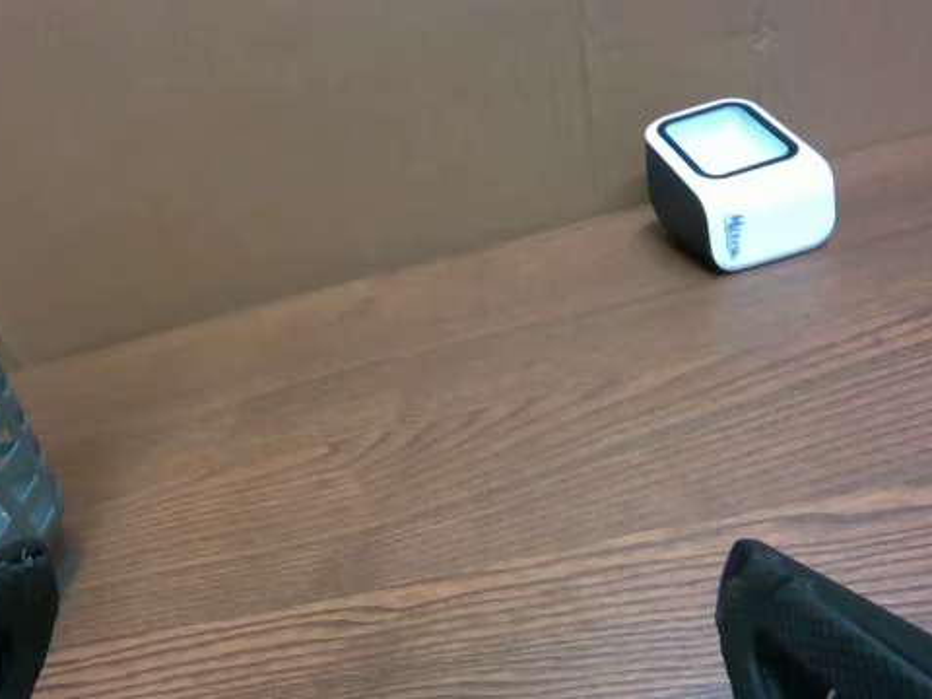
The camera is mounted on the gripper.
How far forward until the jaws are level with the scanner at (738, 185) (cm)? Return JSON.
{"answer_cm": 36.9}
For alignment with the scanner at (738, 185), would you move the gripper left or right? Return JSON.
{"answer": "right"}
